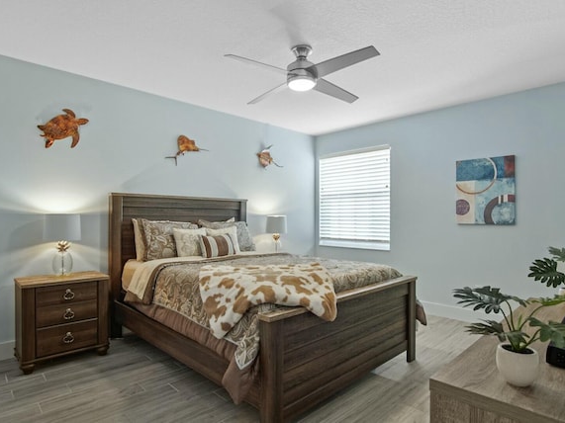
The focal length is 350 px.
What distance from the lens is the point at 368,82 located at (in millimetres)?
3521

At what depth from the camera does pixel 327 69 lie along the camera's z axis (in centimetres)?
252

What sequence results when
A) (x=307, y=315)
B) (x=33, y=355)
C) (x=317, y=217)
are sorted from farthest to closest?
1. (x=317, y=217)
2. (x=33, y=355)
3. (x=307, y=315)

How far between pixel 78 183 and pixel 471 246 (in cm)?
430

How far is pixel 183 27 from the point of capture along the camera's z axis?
8.16 ft

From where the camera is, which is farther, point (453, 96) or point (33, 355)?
point (453, 96)

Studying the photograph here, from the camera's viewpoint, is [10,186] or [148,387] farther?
[10,186]

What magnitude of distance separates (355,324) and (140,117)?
305 centimetres

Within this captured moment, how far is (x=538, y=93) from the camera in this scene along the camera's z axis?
372 centimetres

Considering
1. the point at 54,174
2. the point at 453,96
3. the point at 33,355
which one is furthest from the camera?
the point at 453,96

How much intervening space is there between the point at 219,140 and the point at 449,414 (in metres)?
3.98

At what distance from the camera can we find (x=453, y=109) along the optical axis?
14.1ft

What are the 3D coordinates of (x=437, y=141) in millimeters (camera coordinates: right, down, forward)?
(1929, -868, 4439)

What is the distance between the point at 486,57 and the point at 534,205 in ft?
5.54

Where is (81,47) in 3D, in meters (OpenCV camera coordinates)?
(-1.62, -1.32, 2.79)

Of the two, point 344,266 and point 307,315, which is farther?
point 344,266

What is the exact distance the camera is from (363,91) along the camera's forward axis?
3.77 meters

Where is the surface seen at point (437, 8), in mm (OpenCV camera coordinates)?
(995, -1304, 2289)

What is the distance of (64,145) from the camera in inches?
130

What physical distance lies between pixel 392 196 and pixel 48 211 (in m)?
4.03

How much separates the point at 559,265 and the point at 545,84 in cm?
182

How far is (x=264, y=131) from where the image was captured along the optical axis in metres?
5.08

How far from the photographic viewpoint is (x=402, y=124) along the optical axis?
4761mm
